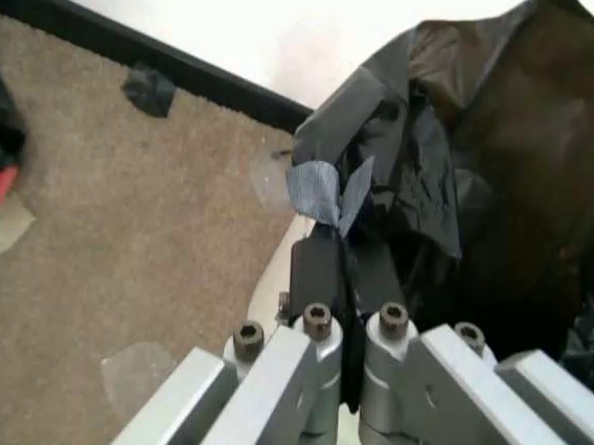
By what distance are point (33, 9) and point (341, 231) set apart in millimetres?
490

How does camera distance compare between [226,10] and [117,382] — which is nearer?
[117,382]

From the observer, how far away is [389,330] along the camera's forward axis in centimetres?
8.9

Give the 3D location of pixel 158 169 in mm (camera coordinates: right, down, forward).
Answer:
(-182, -52, 450)

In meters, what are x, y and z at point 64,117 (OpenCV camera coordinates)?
(-0.284, -0.096, 0.419)

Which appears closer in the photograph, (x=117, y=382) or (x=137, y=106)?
(x=117, y=382)

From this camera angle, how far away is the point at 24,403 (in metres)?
0.321

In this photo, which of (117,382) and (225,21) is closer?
(117,382)

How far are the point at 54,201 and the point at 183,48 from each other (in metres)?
0.213

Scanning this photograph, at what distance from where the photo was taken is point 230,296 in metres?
0.442

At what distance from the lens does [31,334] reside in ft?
1.118

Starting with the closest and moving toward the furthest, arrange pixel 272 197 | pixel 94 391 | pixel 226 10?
pixel 94 391, pixel 226 10, pixel 272 197

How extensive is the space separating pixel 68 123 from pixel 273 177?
0.269 meters

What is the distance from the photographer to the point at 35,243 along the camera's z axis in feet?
1.200

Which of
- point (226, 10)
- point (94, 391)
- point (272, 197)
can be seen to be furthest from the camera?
point (272, 197)

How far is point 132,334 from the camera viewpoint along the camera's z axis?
1.244 ft

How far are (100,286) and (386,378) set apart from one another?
0.380 m

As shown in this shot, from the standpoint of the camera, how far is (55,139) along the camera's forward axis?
0.407 meters

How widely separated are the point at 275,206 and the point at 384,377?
0.430 meters

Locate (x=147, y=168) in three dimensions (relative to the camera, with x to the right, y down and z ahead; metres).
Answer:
(-0.193, -0.052, 0.444)

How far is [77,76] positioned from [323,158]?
439mm

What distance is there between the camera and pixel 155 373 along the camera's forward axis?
373 mm

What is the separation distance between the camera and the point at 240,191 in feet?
1.620
